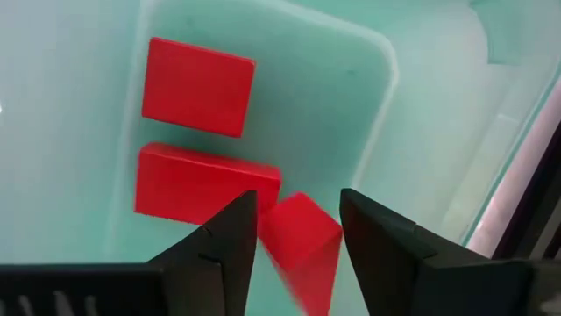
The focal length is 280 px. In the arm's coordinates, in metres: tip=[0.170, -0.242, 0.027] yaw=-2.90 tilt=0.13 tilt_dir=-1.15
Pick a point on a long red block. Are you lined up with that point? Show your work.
Long red block: at (301, 233)
Going straight down, the gripper lands at: (305, 199)
Gap right in the image ≈ -0.002 m
Gap up in the image ≈ -0.009 m
Image right, in the arm's axes = (cos(yaw), sin(yaw)) = (cos(-2.90), sin(-2.90)) = (-0.971, -0.239)
Image up, in the arm's axes = (-sin(yaw), cos(yaw)) = (0.239, -0.971)
Move = gap right · image right + gap up · image up = -0.002 · (-0.971, -0.239) + (-0.009) · (0.239, -0.971) = (0.000, 0.009) m
Target = tip + move = (0.170, -0.242) + (0.000, 0.009) = (0.170, -0.233) m
Length of the move = √(0.000² + 0.009²) = 0.009 m
Lined up (within 0.02 m)? 0.009 < 0.02, so yes
